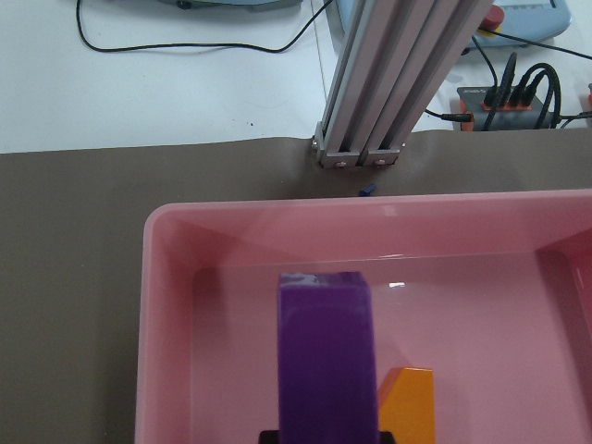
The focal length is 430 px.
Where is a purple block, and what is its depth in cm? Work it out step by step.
Pixel: (326, 342)
Edge pixels: (278, 359), (373, 357)
Size in the image = sqrt((373 - 278)^2 + (359 - 357)^2) = 95 px
True size ≈ 2.9 cm
Distance = focal length * true size / size in the image = 430 * 2.9 / 95 = 13.1 cm
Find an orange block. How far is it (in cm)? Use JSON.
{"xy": [405, 393], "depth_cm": 27.1}
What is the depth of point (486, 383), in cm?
31.0
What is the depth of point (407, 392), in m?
0.27
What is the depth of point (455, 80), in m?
0.54
